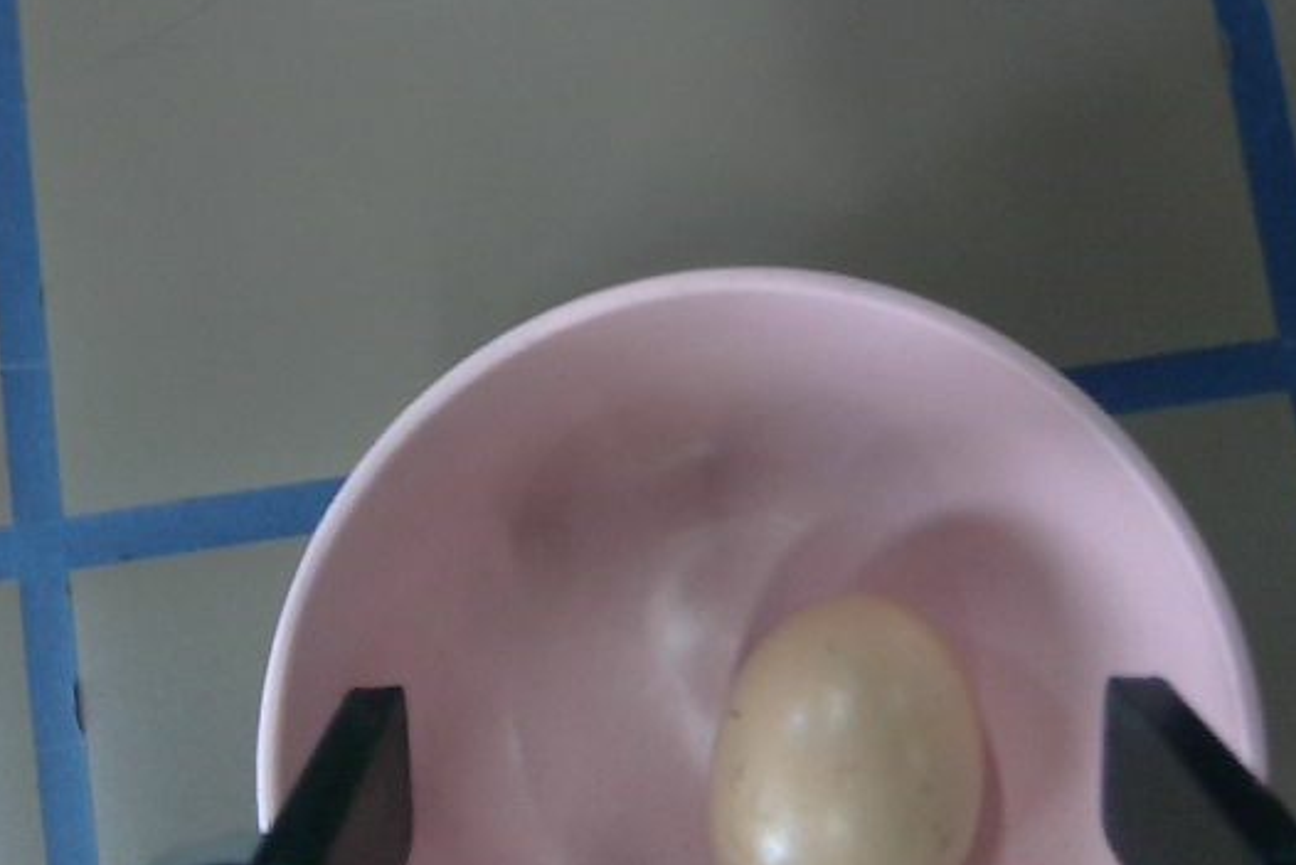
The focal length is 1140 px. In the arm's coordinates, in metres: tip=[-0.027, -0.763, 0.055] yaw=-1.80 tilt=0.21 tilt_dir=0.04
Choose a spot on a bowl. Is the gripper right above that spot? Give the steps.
Bowl: pixel (604, 447)
Where the gripper would land: (742, 665)
Error right in the image ~ -0.023 m
Error up in the image ~ 0.036 m
Image right, in the arm's axes = (cos(yaw), sin(yaw)) = (cos(-1.80), sin(-1.80)) = (-0.227, -0.974)
Image up, in the arm's axes = (-sin(yaw), cos(yaw)) = (0.974, -0.227)
Move = error right * image right + error up * image up = -0.023 * (-0.227, -0.974) + 0.036 * (0.974, -0.227) = (0.040, 0.014) m
New position = tip + move = (-0.027, -0.763) + (0.040, 0.014) = (0.013, -0.749) m
Distance to move = sqrt(0.040**2 + 0.014**2) = 0.042 m
Lined up (within 0.02 m)? 0.042 >= 0.02, so no
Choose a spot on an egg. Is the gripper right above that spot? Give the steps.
Egg: pixel (848, 752)
Where the gripper would land: (742, 665)
Error right in the image ~ 0.016 m
Error up in the image ~ -0.012 m
Image right, in the arm's axes = (cos(yaw), sin(yaw)) = (cos(-1.80), sin(-1.80)) = (-0.227, -0.974)
Image up, in the arm's axes = (-sin(yaw), cos(yaw)) = (0.974, -0.227)
Move = error right * image right + error up * image up = 0.016 * (-0.227, -0.974) + (-0.012) * (0.974, -0.227) = (-0.015, -0.013) m
New position = tip + move = (-0.027, -0.763) + (-0.015, -0.013) = (-0.042, -0.776) m
Distance to move = sqrt((-0.015)**2 + (-0.013)**2) = 0.01985 m
Lined up (within 0.02 m)? 0.01985 < 0.02, so yes
